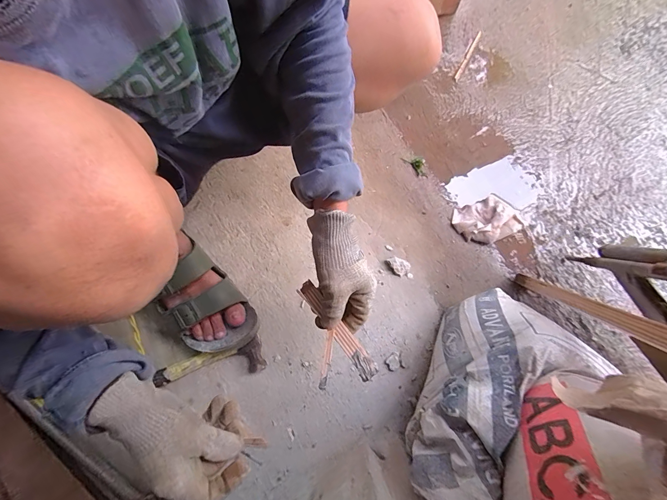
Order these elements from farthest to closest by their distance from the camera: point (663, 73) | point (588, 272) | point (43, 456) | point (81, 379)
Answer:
point (663, 73)
point (588, 272)
point (43, 456)
point (81, 379)

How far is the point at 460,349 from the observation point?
0.48m

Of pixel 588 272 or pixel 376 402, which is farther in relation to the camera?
pixel 588 272

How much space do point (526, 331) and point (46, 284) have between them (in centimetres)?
49.8

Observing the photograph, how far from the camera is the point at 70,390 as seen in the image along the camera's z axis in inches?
11.30

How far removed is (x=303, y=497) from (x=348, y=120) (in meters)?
0.53

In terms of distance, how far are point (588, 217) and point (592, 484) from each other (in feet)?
2.07

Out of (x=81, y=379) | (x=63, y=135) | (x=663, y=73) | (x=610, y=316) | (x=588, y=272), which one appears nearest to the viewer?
(x=63, y=135)

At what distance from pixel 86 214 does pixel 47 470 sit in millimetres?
573

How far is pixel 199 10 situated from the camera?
0.798 ft

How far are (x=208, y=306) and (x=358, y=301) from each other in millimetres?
243

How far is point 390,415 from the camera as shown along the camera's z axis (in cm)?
53.3

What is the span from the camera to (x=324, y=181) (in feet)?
1.11

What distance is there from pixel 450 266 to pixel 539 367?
29.7cm

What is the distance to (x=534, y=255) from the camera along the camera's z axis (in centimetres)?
68.6

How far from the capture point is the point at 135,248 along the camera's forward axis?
14.3 cm

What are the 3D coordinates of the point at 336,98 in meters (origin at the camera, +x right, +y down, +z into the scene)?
(0.003, -0.158, 0.328)

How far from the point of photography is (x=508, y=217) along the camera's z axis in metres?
0.68

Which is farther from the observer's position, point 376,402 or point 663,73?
point 663,73

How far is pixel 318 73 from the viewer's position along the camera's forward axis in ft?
1.05

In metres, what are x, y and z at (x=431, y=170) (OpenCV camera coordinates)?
(0.226, -0.183, 0.726)

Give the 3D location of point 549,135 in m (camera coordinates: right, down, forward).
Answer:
(0.510, -0.270, 0.741)

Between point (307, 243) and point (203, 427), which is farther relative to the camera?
point (307, 243)
